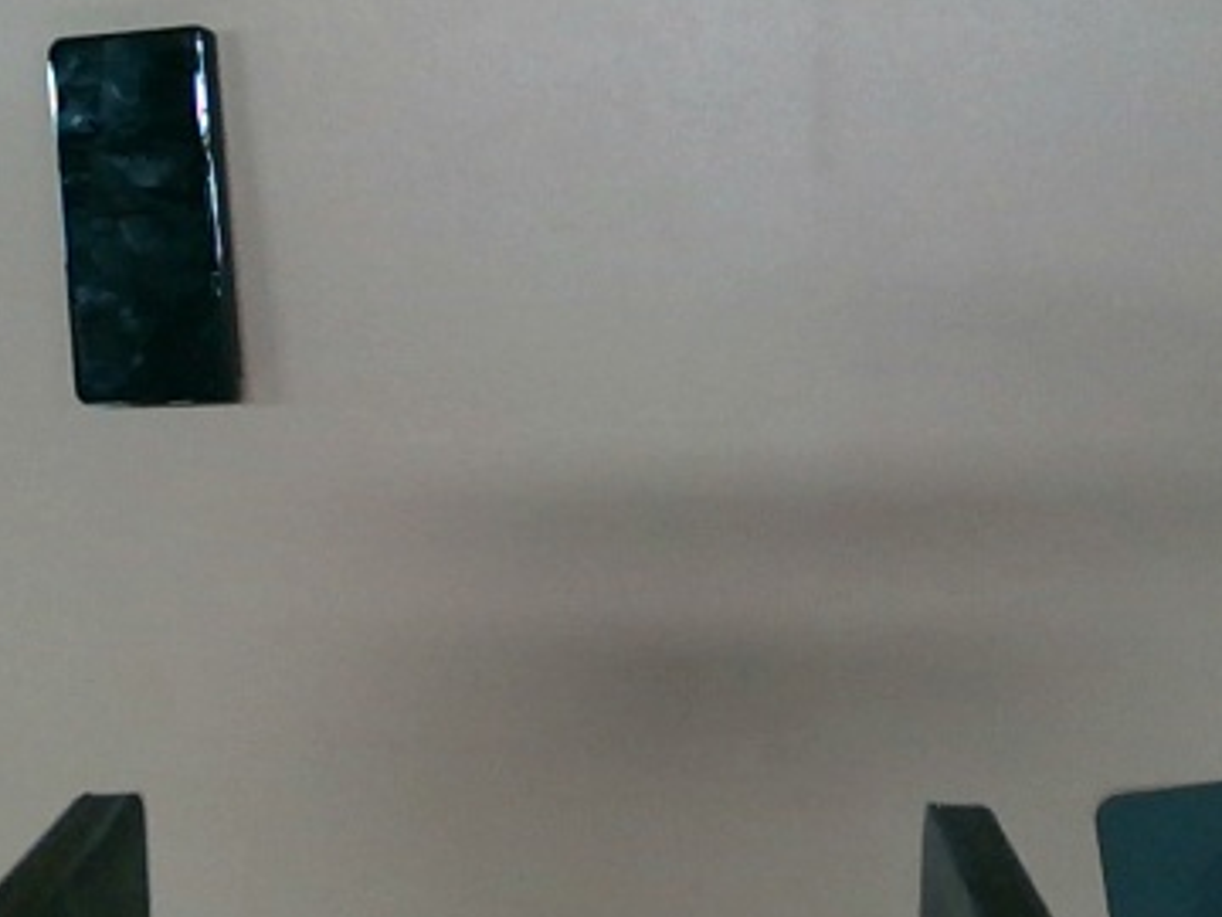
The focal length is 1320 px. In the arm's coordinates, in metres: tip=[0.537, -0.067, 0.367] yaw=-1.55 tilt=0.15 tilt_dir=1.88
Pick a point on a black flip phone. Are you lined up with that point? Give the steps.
Black flip phone: at (154, 337)
Going straight down, the gripper lands at: (734, 364)
Gap right in the picture ≈ -0.247 m
Gap up in the picture ≈ 0.012 m
Picture right, in the arm's axes = (cos(yaw), sin(yaw)) = (cos(-1.55), sin(-1.55)) = (0.021, -1.000)
Picture up, in the arm's axes = (-sin(yaw), cos(yaw)) = (1.000, 0.021)
Move = gap right × picture right + gap up × picture up = -0.247 × (0.021, -1.000) + 0.012 × (1.000, 0.021) = (0.007, 0.247) m
Target = tip + move = (0.537, -0.067) + (0.007, 0.247) = (0.544, 0.180) m
Length of the move = √(0.007² + 0.247²) = 0.247 m
Lined up (within 0.02 m)? 0.247 ≥ 0.02, so no
